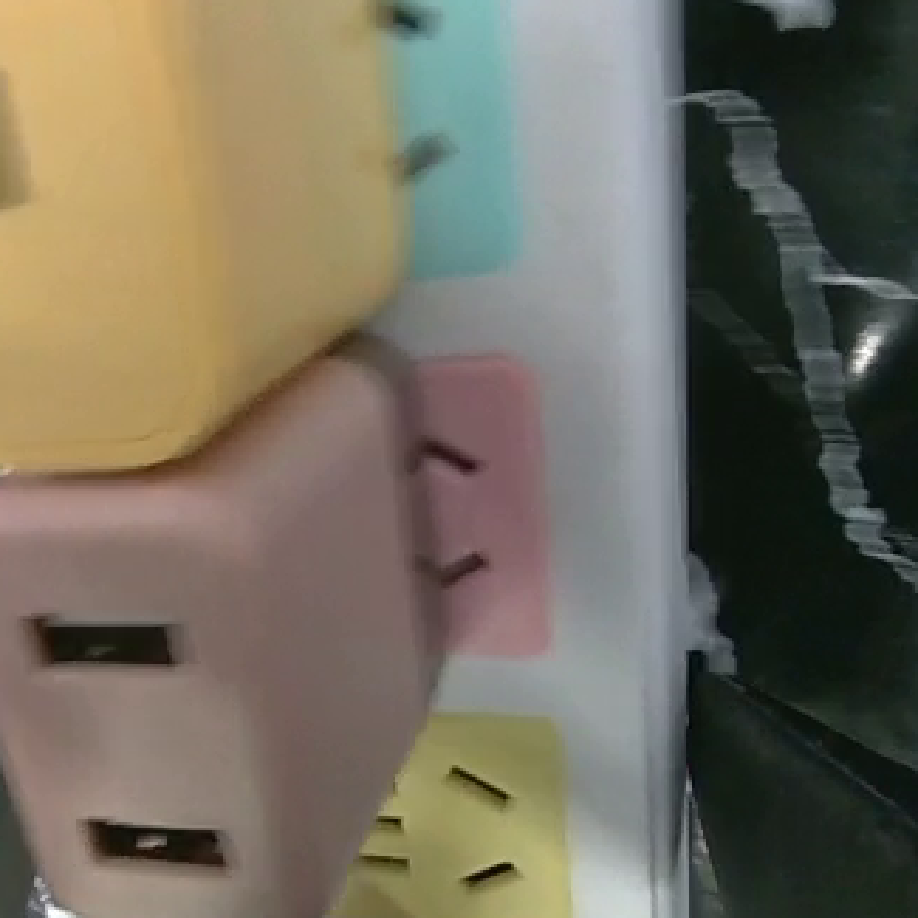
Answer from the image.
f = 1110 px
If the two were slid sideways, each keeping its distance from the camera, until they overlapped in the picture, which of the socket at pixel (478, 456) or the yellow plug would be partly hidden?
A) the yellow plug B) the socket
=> B) the socket
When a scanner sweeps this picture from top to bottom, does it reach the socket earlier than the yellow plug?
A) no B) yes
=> A) no
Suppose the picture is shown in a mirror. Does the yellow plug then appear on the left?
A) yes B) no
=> B) no
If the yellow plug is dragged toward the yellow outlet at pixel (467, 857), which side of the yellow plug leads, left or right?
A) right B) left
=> A) right
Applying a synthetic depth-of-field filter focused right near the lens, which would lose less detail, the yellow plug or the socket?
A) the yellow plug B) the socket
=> A) the yellow plug
